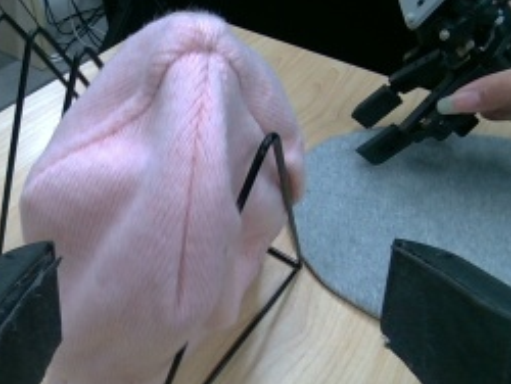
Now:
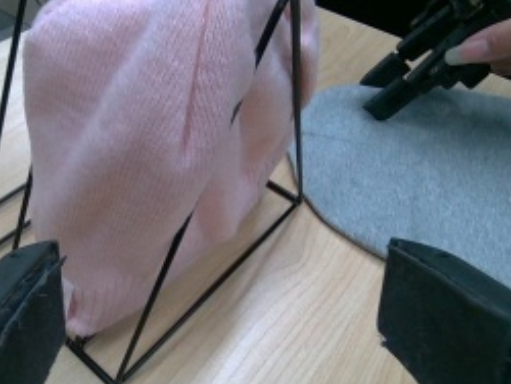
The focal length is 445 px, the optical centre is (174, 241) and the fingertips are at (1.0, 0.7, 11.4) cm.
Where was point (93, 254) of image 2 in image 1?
[99, 372]
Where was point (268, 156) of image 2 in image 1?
[264, 240]
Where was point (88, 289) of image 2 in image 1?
out of view
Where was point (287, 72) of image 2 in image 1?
[275, 185]
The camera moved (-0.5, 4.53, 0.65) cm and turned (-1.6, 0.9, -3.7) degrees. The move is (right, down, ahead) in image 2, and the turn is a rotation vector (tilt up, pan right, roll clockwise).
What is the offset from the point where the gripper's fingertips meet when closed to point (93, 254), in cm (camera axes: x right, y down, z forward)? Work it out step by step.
In image 1: (99, 372)
Lens distortion: small
Without the rotation = (99, 372) rotated by (1.6, -0.9, 3.7) degrees = (85, 354)
Parallax in y = 354 - 254 = 100 px
Pixels from centre = 354 - 241 = 113 px
Depth = (focal length * move down - pixels from centre * move ahead) / parallax = (445 * 4.53 - 113 * 0.65) / 100 = (2015.85 - 73.45) / 100 = 1942.4 / 100 = 19.4 cm
Right of the camera = (x - centre x) * depth / focal length = (93 - 174) * 19.4 / 445 = -3.5 cm
Down from the camera = (y - centre y) * depth / focal length = (254 - 241) * 19.4 / 445 = 0.6 cm
From the fingertips = (right, down, depth) - fingertips = (-3.5, 0.6, 19.4) - (1.0, 0.7, 11.4) = (-4.5, -0.1, 8.0) cm
If I closed now, would that point be between the fingertips? no
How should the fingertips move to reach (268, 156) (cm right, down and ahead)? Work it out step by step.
In image 1: (264, 240)
Lens distortion: small
Without the rotation = (264, 240) rotated by (1.6, -0.9, 3.7) degrees = (257, 233)
Parallax in y = 233 - 156 = 77 px
Pixels from centre = 233 - 241 = -8 px
Depth = (focal length * move down - pixels from centre * move ahead) / parallax = (445 * 4.53 - (-8) * 0.65) / 77 = (2015.85 - (-5.2)) / 77 = 2021.05 / 77 = 26.2 cm
Right of the camera = (x - centre x) * depth / focal length = (268 - 174) * 26.2 / 445 = 5.5 cm
Down from the camera = (y - centre y) * depth / focal length = (156 - 241) * 26.2 / 445 = -5.0 cm
From the fingertips = (right, down, depth) - fingertips = (5.5, -5.0, 26.2) - (1.0, 0.7, 11.4) = (4.5, -5.7, 14.8) cm
If I closed now, would that point be between the fingertips? no
